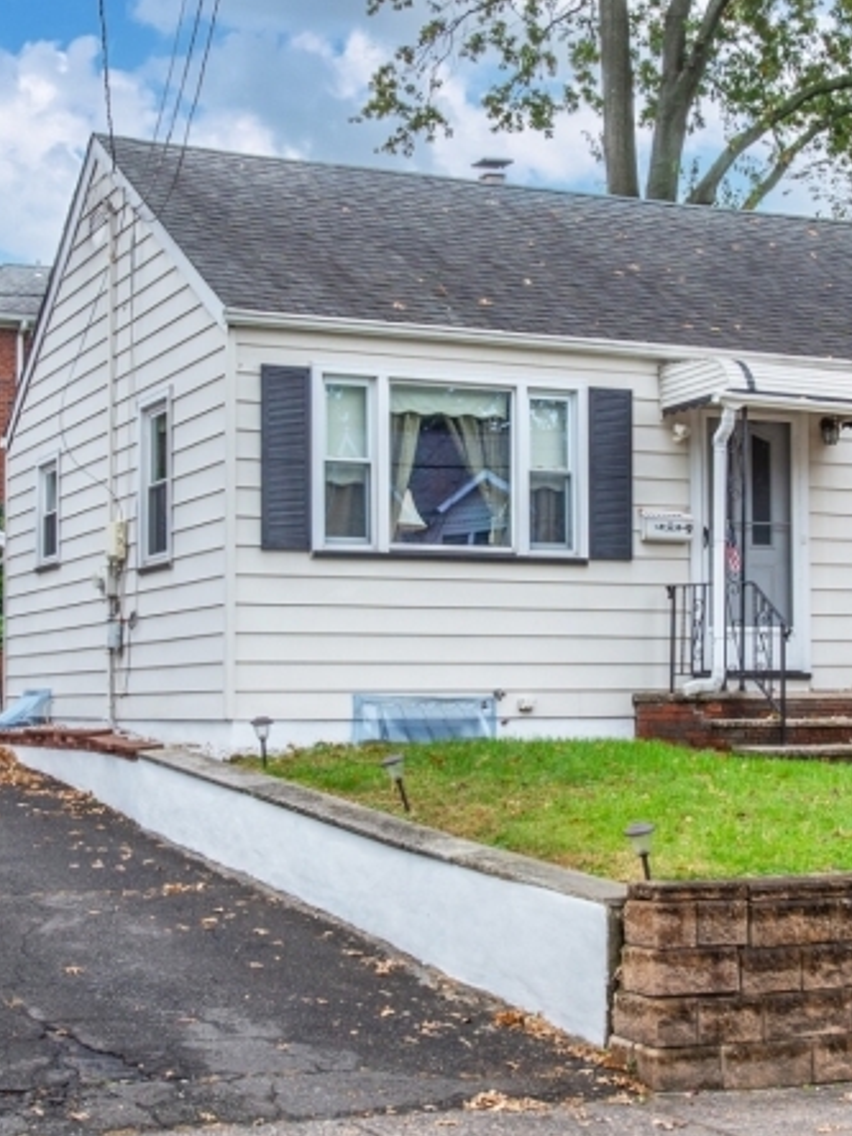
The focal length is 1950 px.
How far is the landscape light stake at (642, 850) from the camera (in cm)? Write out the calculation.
Opposite edges: (646, 821), (645, 881)
Real size ≈ 24.7 cm
Size in the image = sqrt((646 - 645)^2 + (881 - 821)^2) = 60 px
Depth = focal length * real size / size in the image = 1950 * 24.7 / 60 = 802.8 cm
